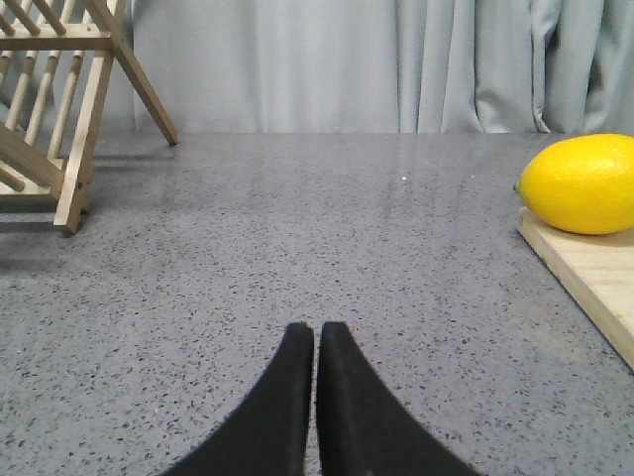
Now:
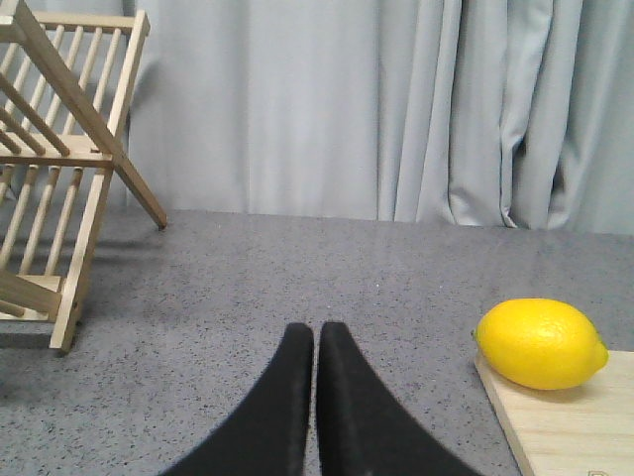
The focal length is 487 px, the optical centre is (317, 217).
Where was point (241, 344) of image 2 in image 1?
[259, 223]
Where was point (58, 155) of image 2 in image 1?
[54, 34]
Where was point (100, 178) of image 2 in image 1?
[100, 60]
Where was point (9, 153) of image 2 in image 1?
[3, 35]
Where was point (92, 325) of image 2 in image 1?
[100, 214]
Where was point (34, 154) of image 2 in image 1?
[28, 34]
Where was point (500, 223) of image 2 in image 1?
[533, 129]
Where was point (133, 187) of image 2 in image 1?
[137, 85]
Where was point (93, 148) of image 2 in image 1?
[91, 26]
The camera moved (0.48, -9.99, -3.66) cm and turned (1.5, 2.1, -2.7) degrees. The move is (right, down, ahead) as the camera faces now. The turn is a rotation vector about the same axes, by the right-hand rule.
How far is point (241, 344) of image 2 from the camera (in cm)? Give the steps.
Match in image 1: (259, 223)
Lens distortion: small
Corrected for the turn = (259, 223) rotated by (-1.5, -2.1, 2.7) degrees = (240, 233)
Shift in y = 233 − 344 = -111 px
Pixels from centre = 233 − 217 = 16 px
Depth = (focal length × move down − pixels from centre × move ahead) / shift = (487 × (-9.99) − 16 × (-3.66)) / (-111) = (-4865.13 − (-58.56)) / (-111) = -4806.57 / (-111) = 43.3 cm
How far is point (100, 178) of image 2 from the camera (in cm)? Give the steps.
Match in image 1: (100, 60)
Lens distortion: small
Corrected for the turn = (100, 60) rotated by (-1.5, -2.1, 2.7) degrees = (88, 61)
Shift in y = 61 − 178 = -117 px
Pixels from centre = 61 − 217 = -156 px
Depth = (focal length × move down − pixels from centre × move ahead) / shift = (487 × (-9.99) − (-156) × (-3.66)) / (-117) = (-4865.13 − 570.96) / (-117) = -5436.09 / (-117) = 46.5 cm
